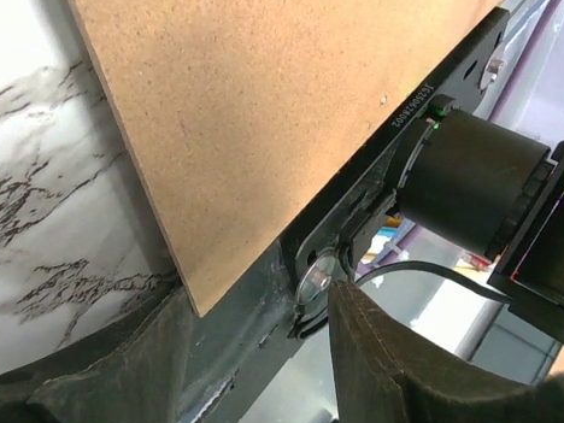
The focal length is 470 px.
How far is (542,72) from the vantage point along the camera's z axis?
490 mm

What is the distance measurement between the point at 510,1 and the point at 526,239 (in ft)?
0.51

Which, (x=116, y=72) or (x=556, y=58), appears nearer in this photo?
(x=116, y=72)

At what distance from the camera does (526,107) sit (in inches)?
20.65

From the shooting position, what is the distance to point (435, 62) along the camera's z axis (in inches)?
8.88

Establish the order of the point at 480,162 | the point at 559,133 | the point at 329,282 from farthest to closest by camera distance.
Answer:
the point at 559,133 → the point at 329,282 → the point at 480,162

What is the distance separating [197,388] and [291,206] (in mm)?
88

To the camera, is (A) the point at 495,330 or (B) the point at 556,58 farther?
(A) the point at 495,330

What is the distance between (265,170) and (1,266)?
0.258 ft

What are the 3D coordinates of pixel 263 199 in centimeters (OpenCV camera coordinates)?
(-0.6, -0.4, 15.5)

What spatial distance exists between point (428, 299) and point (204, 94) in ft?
2.17

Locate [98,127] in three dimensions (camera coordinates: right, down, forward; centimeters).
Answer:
(-3.7, -1.7, 9.5)

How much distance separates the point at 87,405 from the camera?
65 millimetres

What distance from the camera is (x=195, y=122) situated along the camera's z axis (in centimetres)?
11.2

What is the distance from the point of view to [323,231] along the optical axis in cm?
20.6

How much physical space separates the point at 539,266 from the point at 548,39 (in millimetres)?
336

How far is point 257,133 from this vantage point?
134 mm

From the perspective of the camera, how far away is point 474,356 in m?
2.03

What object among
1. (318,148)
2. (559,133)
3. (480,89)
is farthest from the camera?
(559,133)

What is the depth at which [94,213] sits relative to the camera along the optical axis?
105 millimetres

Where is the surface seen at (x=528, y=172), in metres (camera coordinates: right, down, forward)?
(0.110, -0.017, 0.210)

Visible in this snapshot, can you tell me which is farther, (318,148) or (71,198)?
(318,148)

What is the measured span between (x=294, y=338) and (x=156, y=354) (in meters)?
0.17
